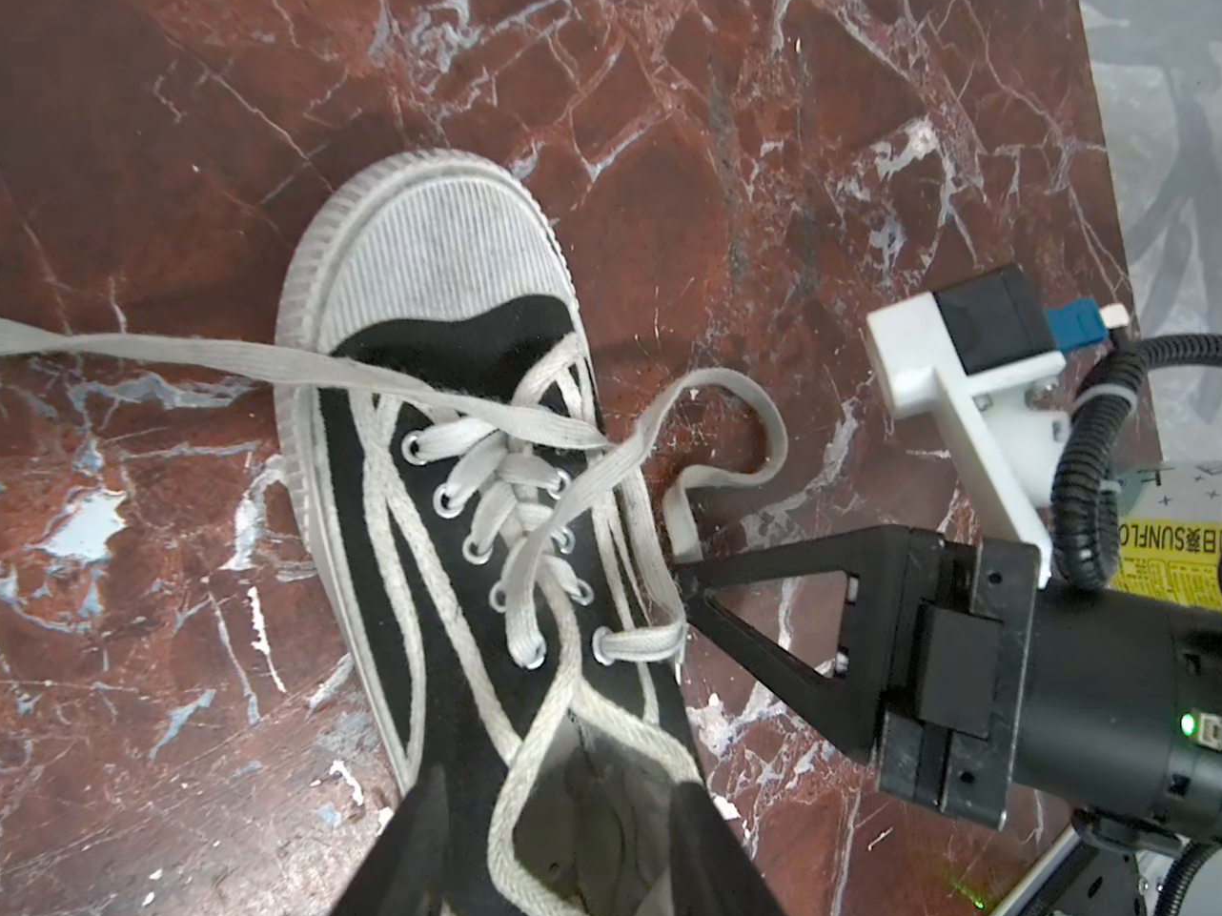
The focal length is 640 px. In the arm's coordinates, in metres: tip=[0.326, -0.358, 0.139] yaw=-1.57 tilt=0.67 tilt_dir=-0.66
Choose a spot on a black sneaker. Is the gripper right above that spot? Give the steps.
Black sneaker: pixel (398, 576)
Where the gripper would land: (425, 689)
Error right in the image ≈ -0.005 m
Error up in the image ≈ 0.025 m
Image right, in the arm's axes = (cos(yaw), sin(yaw)) = (cos(-1.57), sin(-1.57)) = (0.001, -1.000)
Image up, in the arm's axes = (-sin(yaw), cos(yaw)) = (1.000, 0.001)
Move = error right × image right + error up × image up = -0.005 × (0.001, -1.000) + 0.025 × (1.000, 0.001) = (0.025, 0.005) m
Goal = tip + move = (0.326, -0.358) + (0.025, 0.005) = (0.351, -0.353) m
Distance to move = √(0.025² + 0.005²) = 0.025 m
Lined up (within 0.02 m)? 0.025 ≥ 0.02, so no
